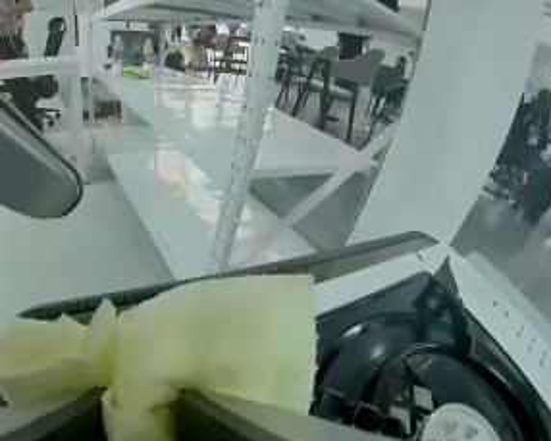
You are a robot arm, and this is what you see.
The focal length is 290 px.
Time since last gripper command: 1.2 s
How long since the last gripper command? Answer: The last gripper command was 1.2 s ago.
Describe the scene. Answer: A pale yellow cloth lies in the foreground beside a black plastic part with round shapes. Behind it stands a white metal shelving unit with shiny, mostly empty shelves. Chairs and parts of people can be seen in the room beyond.
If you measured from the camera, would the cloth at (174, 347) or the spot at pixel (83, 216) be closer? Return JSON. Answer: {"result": "cloth at (174, 347)"}
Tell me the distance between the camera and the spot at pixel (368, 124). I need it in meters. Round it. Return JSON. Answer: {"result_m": 2.7}
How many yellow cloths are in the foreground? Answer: Just one.
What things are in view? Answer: Yellow cloth, black plastic part, white metal shelves, chairs, people.
